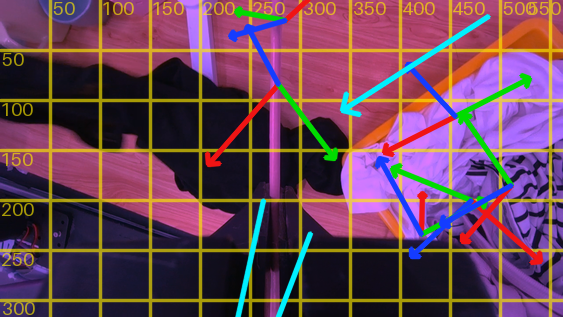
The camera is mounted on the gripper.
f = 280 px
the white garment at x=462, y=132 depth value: 28.0 cm
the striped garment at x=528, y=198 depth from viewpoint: 29.6 cm
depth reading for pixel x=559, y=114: 25.1 cm
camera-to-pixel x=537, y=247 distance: 30.1 cm
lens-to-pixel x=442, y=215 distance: 34.0 cm
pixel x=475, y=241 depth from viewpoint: 31.5 cm
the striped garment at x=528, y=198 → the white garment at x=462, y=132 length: 10.7 cm
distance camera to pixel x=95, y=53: 44.3 cm
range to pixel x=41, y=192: 48.6 cm
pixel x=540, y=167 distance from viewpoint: 28.1 cm
